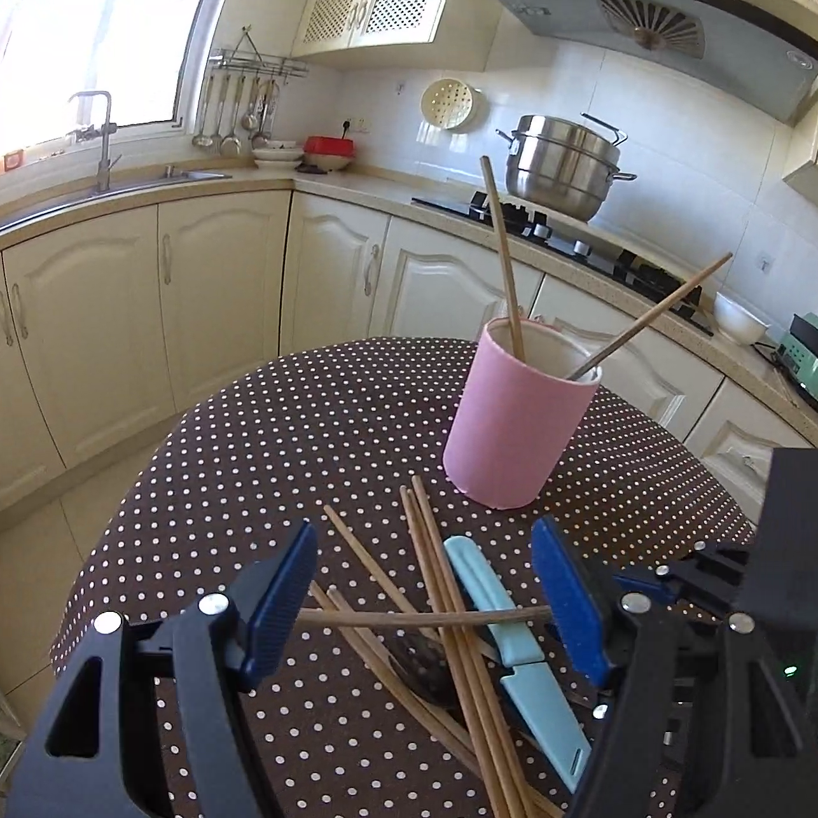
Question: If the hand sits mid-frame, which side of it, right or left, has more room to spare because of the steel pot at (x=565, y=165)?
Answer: left

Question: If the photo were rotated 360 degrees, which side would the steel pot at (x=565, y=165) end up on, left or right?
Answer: right

